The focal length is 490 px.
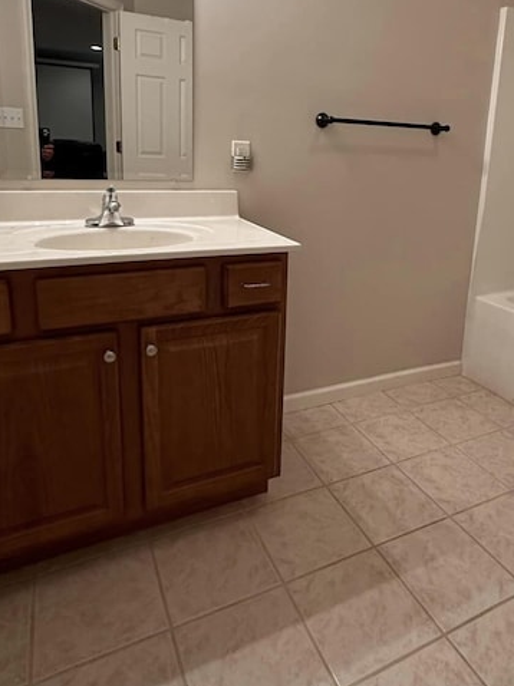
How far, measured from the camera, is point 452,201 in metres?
2.05

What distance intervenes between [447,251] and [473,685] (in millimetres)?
1565

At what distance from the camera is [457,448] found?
1885 mm

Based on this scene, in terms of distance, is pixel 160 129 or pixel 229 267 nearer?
pixel 229 267

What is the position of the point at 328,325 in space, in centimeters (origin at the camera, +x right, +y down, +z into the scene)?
(31, -9, 205)

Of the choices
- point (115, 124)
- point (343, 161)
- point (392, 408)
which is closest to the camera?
point (115, 124)

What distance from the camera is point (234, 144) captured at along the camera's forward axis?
161cm

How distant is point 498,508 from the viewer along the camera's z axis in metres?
1.59

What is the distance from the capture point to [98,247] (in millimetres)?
1437

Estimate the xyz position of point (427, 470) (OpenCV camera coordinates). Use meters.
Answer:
(0.61, 0.42, 1.77)

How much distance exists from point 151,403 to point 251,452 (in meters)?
0.35

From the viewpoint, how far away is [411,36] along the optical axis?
5.55ft

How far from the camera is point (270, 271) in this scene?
4.34 feet

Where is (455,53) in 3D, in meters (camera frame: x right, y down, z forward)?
(0.83, -1.20, 1.78)

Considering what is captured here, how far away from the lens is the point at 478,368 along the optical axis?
2.33 metres

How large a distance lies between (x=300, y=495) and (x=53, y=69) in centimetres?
150

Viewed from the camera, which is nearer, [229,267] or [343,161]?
[229,267]

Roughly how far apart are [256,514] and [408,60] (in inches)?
67.7

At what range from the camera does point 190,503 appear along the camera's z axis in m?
1.53

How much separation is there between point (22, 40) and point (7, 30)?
42 millimetres

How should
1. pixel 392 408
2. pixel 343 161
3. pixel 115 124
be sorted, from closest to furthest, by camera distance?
pixel 115 124 < pixel 343 161 < pixel 392 408

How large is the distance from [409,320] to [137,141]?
55.0 inches

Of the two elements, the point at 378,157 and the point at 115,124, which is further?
the point at 378,157
